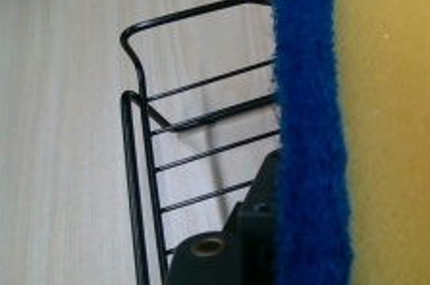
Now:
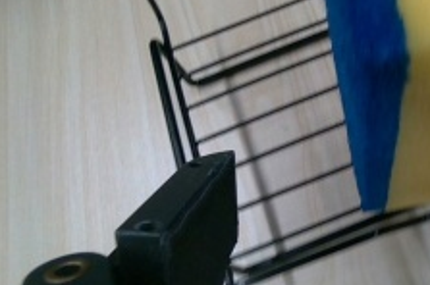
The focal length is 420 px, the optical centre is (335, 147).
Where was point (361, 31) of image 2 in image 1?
moved
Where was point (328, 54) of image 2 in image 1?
hidden
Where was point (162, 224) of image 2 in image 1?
on the gripper
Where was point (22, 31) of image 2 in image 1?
[5, 50]
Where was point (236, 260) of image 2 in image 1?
out of view
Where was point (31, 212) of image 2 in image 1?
out of view
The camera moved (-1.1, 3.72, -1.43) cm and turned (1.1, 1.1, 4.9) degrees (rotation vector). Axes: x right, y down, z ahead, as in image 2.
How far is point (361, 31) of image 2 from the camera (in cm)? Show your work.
Match in image 1: it moved, so can't triangulate
Estimated depth ~ 6.1 cm
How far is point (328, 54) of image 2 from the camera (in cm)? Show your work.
Match in image 1: hidden, so can't triangulate
Estimated depth ~ 22.7 cm
